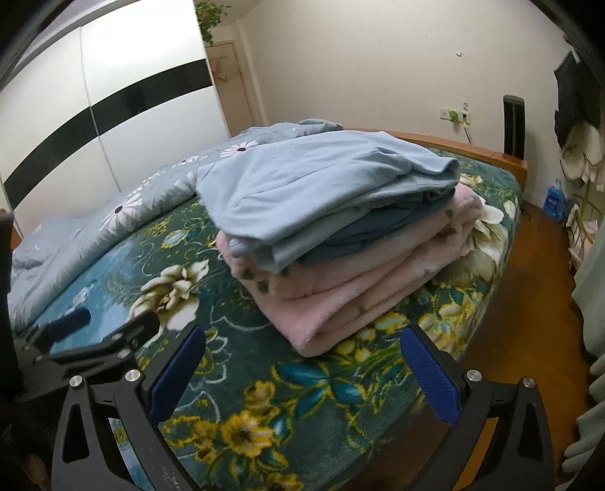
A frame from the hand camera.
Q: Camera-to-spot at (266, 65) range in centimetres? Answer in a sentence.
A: Looking through the camera, the spot at (266, 65) is about 232.0 cm away.
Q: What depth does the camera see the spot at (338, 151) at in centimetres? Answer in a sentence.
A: The estimated depth of the spot at (338, 151) from the camera is 22.3 cm.
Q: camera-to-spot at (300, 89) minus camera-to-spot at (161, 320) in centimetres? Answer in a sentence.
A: With the spot at (161, 320) set to zero depth, the spot at (300, 89) sits at 195.7 cm.
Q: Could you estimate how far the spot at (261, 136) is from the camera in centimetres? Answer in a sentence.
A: The picture puts the spot at (261, 136) at a depth of 72.4 cm.
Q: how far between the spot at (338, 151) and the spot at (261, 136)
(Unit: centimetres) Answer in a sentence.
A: The distance of the spot at (338, 151) from the spot at (261, 136) is about 61.9 cm.
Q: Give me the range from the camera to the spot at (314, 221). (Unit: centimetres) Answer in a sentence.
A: Relative to the camera, the spot at (314, 221) sits at a depth of 16.3 cm.
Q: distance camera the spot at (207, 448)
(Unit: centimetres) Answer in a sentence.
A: The spot at (207, 448) sits 13.3 cm from the camera.
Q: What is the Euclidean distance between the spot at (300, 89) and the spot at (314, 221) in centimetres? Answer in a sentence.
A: The 3D distance between the spot at (300, 89) and the spot at (314, 221) comes to 285.7 cm.
